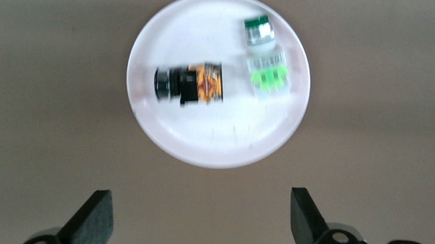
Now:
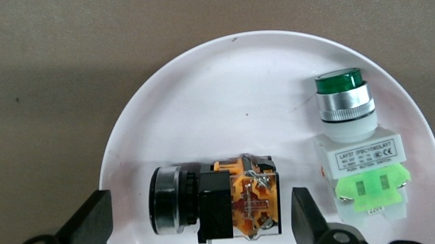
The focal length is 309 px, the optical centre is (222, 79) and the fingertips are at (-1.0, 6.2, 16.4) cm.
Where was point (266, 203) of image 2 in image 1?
[215, 86]
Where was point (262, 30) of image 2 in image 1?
out of view
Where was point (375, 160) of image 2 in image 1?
[271, 65]
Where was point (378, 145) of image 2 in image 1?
[272, 57]
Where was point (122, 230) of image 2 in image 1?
[140, 101]
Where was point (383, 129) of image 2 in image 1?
[278, 47]
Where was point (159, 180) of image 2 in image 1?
[159, 75]
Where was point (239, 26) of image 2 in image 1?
out of view
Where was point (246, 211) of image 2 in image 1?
[204, 90]
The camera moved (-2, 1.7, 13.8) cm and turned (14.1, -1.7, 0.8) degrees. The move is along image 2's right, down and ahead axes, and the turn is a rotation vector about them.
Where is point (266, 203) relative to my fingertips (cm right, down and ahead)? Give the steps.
Match in image 1: (215, 86)
Lens distortion: small
With the camera's turn undone = (215, 86) rotated by (-14.1, 1.7, -0.8) degrees = (225, 164)
Disparity in x = 225 − 266 = -41 px
Pixels from centre = 225 − 222 = 3 px
Depth = (focal length × move right − pixels from centre × move ahead) ÷ disparity = (309 × (-2) − 3 × 13.8) ÷ (-41) = (-618 − 41.4) ÷ (-41) = -659.4 ÷ (-41) = 16.1 cm
Right of the camera = (x − centre x) × depth ÷ focal length = (266 − 222) × 16.1 ÷ 309 = 2.3 cm
Down from the camera = (y − centre y) × depth ÷ focal length = (203 − 79) × 16.1 ÷ 309 = 6.5 cm
From the fingertips = (right, down, depth) − fingertips = (2.3, 6.5, 16.1) − (-1.0, 6.2, 16.4) = (3.3, 0.3, -0.3) cm
Would closing now pinch that exact spot? maybe
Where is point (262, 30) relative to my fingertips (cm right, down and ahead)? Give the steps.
Match in image 1: out of view, so can't triangulate
Estimated depth ≈ 17.7 cm
Right of the camera = (x − centre x) × depth ÷ focal length = (262 − 222) × 17.7 ÷ 309 = 2.3 cm
Down from the camera = (y − centre y) × depth ÷ focal length = (30 − 79) × 17.7 ÷ 309 = -2.8 cm
From the fingertips = (right, down, depth) − fingertips = (2.3, -2.8, 17.7) − (-1.0, 6.2, 16.4) = (3.3, -9.0, 1.3) cm
Would closing now pinch that exact spot? no
